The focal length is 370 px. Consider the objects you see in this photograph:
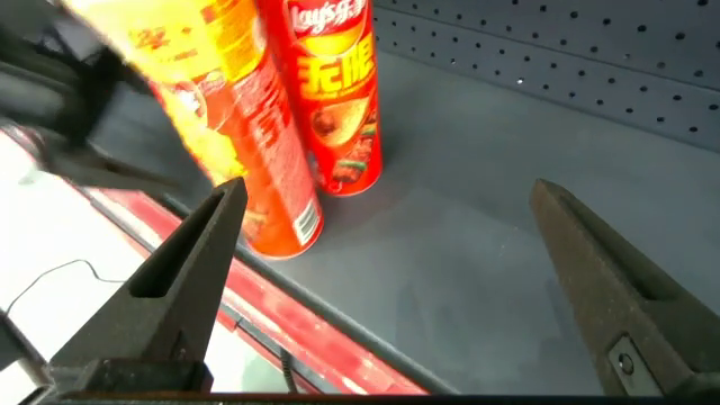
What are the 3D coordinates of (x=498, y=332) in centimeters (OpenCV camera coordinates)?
(9.1, 8.3, 23.6)

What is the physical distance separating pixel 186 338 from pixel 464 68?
388 mm

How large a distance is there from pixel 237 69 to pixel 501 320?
0.702ft

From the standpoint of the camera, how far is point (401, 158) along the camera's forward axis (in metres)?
0.332

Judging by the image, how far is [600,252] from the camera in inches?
3.41

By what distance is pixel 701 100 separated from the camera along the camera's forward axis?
29.3cm

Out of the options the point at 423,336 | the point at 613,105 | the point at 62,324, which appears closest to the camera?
the point at 423,336

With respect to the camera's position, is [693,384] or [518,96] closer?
[693,384]

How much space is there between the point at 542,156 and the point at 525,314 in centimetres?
15.0

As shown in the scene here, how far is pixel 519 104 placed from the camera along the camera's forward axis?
1.205 ft

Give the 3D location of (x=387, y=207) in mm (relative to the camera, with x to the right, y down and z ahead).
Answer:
(24, 4, 301)

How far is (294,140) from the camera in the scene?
20.7 cm

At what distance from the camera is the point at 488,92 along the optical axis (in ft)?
1.252

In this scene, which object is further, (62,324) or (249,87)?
(62,324)

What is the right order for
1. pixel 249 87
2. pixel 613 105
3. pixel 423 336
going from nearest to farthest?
pixel 249 87, pixel 423 336, pixel 613 105

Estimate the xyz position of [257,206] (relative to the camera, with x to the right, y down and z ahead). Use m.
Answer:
(-0.058, 0.002, 0.212)

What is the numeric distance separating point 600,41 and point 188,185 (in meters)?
0.380

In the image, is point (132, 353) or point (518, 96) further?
point (518, 96)

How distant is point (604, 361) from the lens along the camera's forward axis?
0.275 ft

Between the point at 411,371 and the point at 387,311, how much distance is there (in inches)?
1.59

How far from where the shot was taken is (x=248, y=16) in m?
0.143

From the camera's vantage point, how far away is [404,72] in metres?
0.411

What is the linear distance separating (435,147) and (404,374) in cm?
19.6
